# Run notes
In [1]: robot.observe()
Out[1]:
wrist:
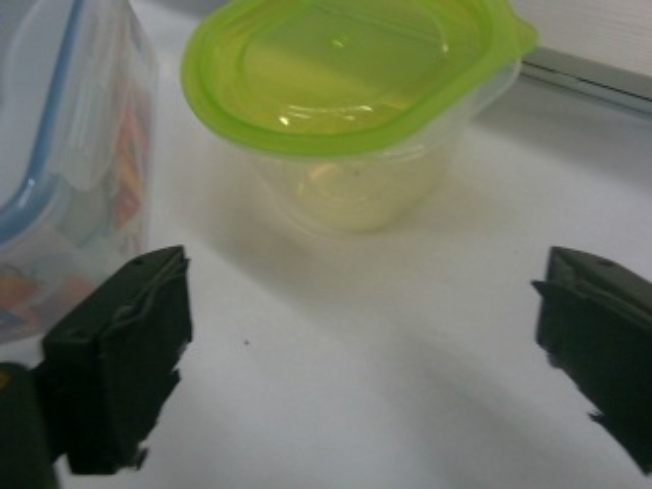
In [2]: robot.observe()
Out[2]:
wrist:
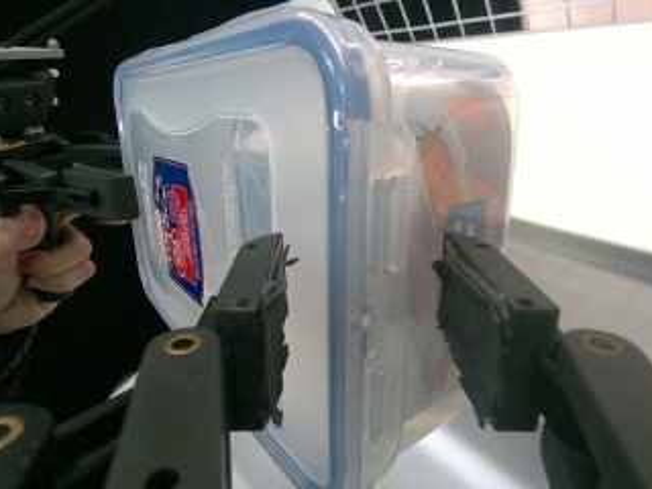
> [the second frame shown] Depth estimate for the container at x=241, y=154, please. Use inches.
5.8
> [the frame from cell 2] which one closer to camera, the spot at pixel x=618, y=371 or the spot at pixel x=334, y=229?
spot at pixel x=618, y=371
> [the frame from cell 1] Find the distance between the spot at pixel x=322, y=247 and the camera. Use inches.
6.8
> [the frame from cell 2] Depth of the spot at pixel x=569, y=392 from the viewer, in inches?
2.5
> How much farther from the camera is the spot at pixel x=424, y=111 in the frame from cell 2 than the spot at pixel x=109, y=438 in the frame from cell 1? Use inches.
1.2
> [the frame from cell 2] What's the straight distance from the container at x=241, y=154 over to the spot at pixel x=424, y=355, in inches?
3.4
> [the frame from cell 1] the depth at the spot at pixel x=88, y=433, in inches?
2.6
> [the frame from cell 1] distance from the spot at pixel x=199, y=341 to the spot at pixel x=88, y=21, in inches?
5.3
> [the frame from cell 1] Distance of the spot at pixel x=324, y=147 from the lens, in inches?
5.1
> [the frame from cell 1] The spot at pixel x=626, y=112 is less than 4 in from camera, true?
No
